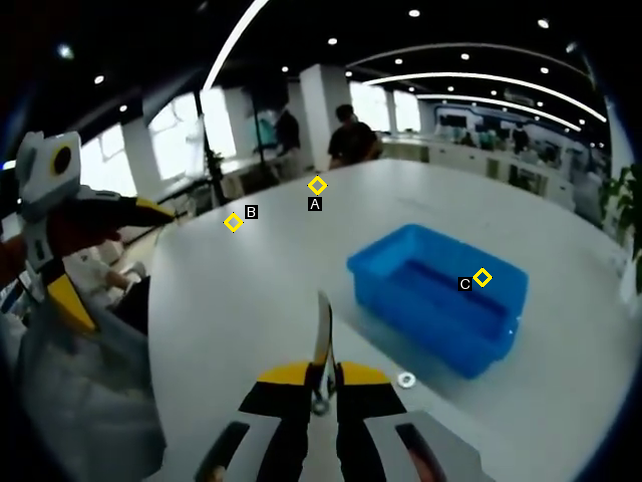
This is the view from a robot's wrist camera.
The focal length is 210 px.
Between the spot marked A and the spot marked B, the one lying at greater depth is the spot marked A.
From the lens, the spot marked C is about 0.192 meters away.
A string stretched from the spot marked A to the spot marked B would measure 0.322 meters.
